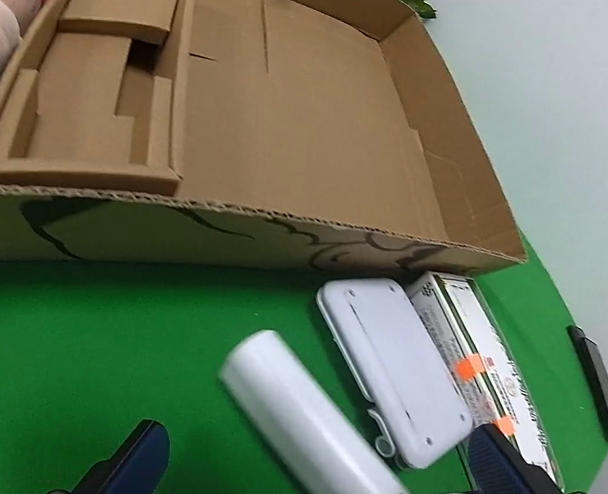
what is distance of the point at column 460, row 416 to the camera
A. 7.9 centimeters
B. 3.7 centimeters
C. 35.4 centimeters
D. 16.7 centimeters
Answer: D
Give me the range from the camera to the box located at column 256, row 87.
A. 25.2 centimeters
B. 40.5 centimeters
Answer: A
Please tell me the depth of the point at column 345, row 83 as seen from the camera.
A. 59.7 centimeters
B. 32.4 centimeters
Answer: B
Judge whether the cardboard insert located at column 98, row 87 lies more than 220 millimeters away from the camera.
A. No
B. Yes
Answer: A
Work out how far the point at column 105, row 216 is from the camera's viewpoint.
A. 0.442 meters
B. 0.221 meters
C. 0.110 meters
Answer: C
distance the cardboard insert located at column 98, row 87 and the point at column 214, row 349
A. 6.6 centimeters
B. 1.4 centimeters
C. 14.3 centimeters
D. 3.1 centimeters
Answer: C
